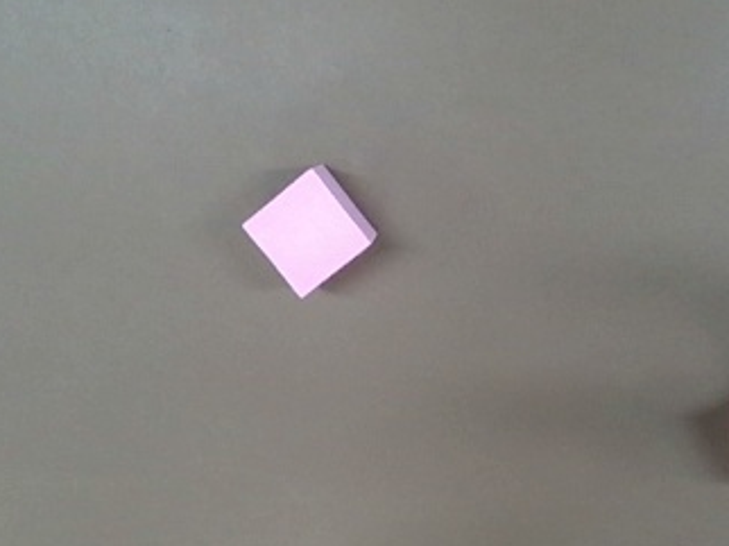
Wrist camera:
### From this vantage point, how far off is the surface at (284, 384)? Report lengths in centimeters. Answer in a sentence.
Relative to the camera, the surface at (284, 384) sits at a depth of 64.8cm.

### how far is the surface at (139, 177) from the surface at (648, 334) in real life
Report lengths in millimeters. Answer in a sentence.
The surface at (648, 334) and the surface at (139, 177) are 380mm apart.

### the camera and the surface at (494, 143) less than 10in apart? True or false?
False.

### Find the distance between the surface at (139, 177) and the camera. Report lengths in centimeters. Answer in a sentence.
The camera is separated from the surface at (139, 177) by 63.2cm.

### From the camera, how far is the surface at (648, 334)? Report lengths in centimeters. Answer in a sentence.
The range from the camera to the surface at (648, 334) is 62.2cm.

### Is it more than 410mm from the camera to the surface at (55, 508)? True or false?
True.

